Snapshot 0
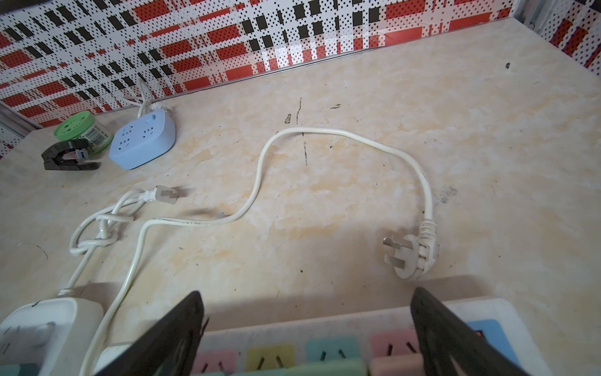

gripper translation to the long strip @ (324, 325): 1.5 cm right, 5.8 cm down and 2.5 cm forward.
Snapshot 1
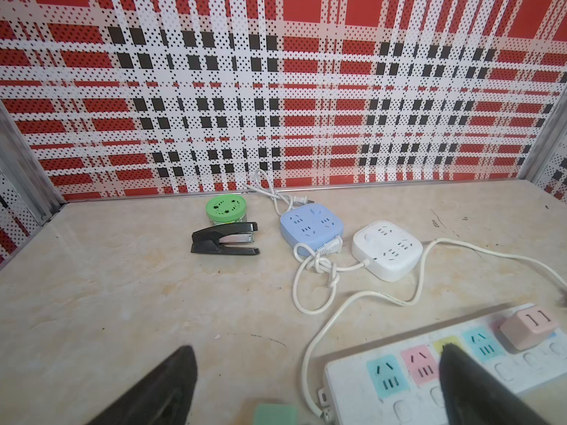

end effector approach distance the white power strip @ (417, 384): 9.5 cm.
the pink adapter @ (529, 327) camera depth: 26.0 cm.
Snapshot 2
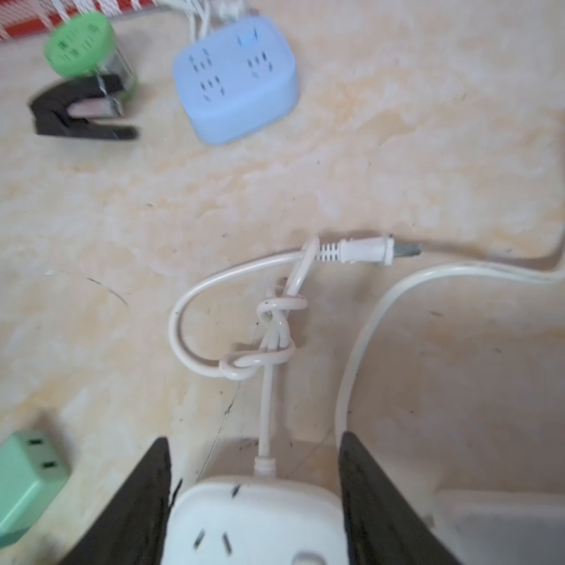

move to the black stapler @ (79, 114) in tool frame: 15.5 cm left, 8.0 cm up and 26.5 cm forward.
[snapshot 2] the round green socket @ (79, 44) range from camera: 29.4 cm.
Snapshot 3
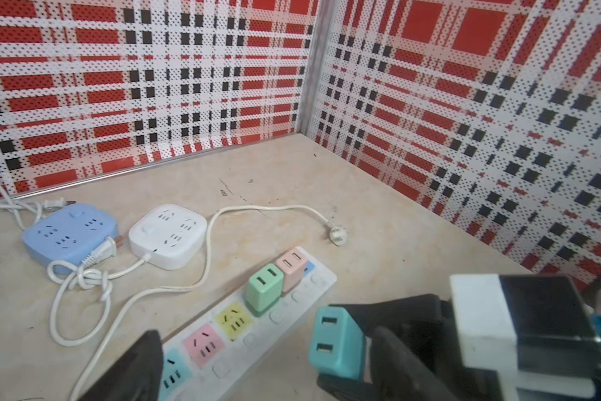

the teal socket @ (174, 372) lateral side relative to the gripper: Left.
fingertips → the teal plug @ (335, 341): 12.0 cm.
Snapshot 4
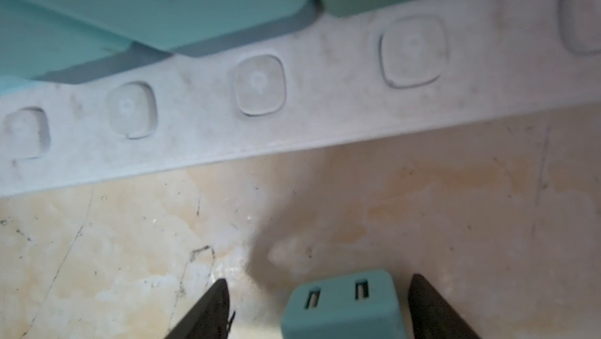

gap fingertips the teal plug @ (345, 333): 2.0 cm.
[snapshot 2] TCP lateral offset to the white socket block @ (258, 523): 0.5 cm right.
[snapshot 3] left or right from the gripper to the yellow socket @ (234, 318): Left.
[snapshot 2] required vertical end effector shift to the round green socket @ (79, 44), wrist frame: 13.6 cm up.
